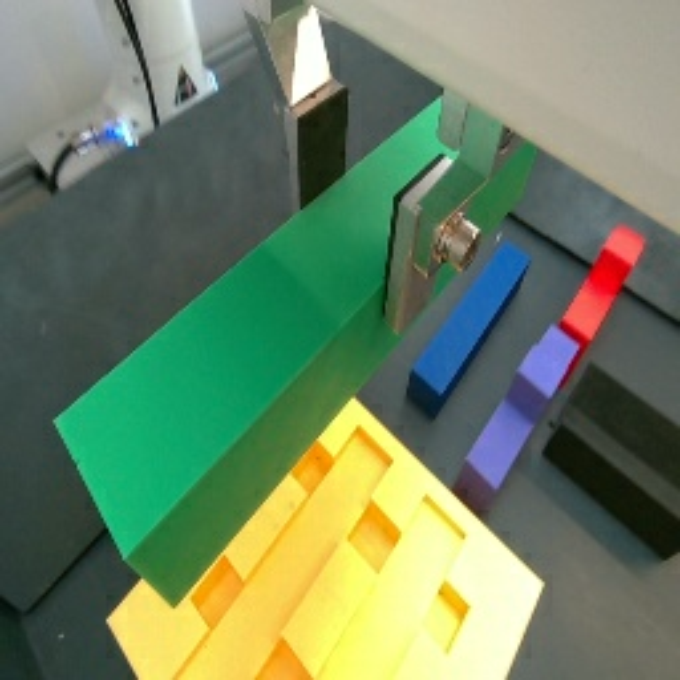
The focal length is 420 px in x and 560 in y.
What distance is the spot at pixel [476, 163] from the camera at? Answer in a sentence.
The spot at pixel [476, 163] has a depth from the camera of 107 millimetres.

Need to know how much deeper the spot at pixel [73, 341] is than the spot at pixel [341, 575]. Answer in a sentence.
Along the optical axis, the spot at pixel [73, 341] is offset behind the spot at pixel [341, 575] by 49 millimetres.

Can you see whether the spot at pixel [479, 500] or the spot at pixel [399, 646] is farther from the camera? Answer in a sentence.
Of the spot at pixel [479, 500] and the spot at pixel [399, 646], the one with the larger depth is the spot at pixel [479, 500].

Depth to the spot at pixel [54, 280], please. Answer in a sentence.
The spot at pixel [54, 280] appears at a camera distance of 354 millimetres.

